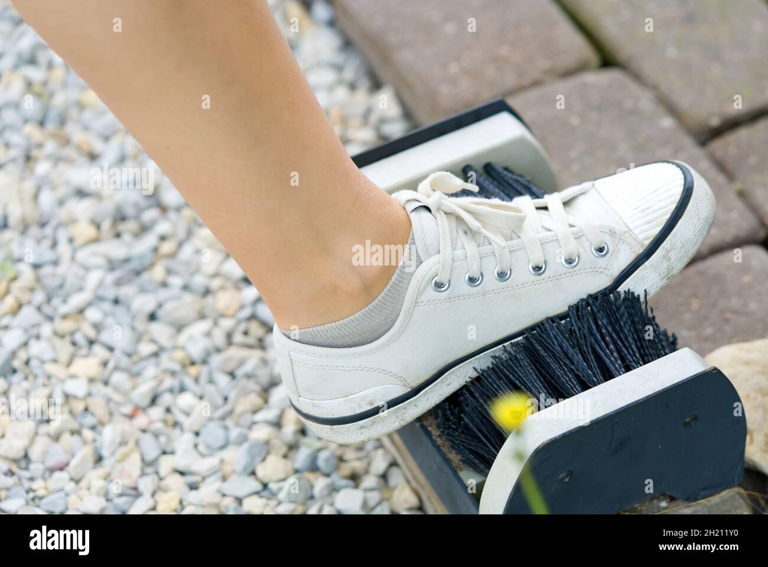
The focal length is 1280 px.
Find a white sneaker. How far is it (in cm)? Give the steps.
Position in the image: (495, 288)
Opposite edges: (292, 402), (698, 174)
Size in the image = √((698 − 292)² + (402 − 174)²) = 466 px
Actual size ≈ 25.1 cm
Distance from the camera = focal length × actual size / size in the image = 1280 × 25.1 / 466 = 68.9 cm
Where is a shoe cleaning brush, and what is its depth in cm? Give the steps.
Position in the image: (553, 367)
Opposite edges: (442, 434), (650, 310)
Size in the image = √((650 − 442)² + (434 − 310)²) = 242 px
Actual size ≈ 12.9 cm
Distance from the camera = focal length × actual size / size in the image = 1280 × 12.9 / 242 = 68.2 cm
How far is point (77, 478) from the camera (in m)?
0.76
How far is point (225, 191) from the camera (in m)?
0.59
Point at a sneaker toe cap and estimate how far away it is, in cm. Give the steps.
Position in the image: (644, 196)
Opposite edges: (611, 206), (683, 184)
Size in the image = √((683 − 611)² + (206 − 184)²) = 75 px
Actual size ≈ 4.2 cm
Distance from the camera = focal length × actual size / size in the image = 1280 × 4.2 / 75 = 71.7 cm
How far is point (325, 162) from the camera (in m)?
0.61
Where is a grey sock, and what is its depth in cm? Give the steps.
Position in the image: (367, 315)
Opposite edges: (313, 346), (421, 263)
Size in the image = √((421 − 313)² + (346 − 263)²) = 136 px
Actual size ≈ 7.1 cm
Distance from the camera = focal length × actual size / size in the image = 1280 × 7.1 / 136 = 66.8 cm
